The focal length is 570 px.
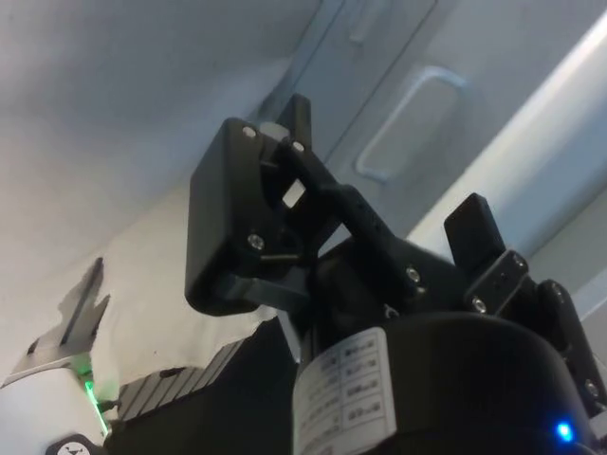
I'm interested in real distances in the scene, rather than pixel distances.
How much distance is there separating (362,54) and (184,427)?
89.3 cm

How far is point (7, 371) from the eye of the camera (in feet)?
2.079

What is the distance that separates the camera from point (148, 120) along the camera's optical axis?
0.504m

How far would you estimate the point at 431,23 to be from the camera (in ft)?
1.519

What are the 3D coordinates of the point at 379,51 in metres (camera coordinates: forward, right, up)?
(0.496, 0.064, 0.159)

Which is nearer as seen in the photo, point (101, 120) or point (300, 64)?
point (101, 120)

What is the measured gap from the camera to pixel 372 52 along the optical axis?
50.1cm

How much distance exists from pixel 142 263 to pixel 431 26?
41.1 cm

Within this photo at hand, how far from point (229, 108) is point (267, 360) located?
0.772 m

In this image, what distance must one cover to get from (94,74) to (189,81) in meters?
0.086

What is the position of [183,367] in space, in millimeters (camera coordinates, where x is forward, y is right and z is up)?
(992, -209, -222)

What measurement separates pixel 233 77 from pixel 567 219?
30.8cm

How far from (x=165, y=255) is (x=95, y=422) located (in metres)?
0.226

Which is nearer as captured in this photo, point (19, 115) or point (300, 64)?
point (19, 115)

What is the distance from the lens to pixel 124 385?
0.931m

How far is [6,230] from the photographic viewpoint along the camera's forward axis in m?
0.501

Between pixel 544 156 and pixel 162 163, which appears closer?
pixel 544 156

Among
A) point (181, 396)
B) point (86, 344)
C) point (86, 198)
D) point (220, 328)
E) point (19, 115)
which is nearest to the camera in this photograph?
point (19, 115)

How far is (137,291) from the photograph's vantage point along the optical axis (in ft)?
2.354

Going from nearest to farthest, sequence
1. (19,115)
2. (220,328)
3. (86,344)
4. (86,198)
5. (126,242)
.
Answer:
1. (19,115)
2. (86,198)
3. (126,242)
4. (86,344)
5. (220,328)

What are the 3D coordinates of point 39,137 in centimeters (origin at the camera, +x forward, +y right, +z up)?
(44.9, -20.5, 7.7)

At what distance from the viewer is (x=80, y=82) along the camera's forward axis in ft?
1.421

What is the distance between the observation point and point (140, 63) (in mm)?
454
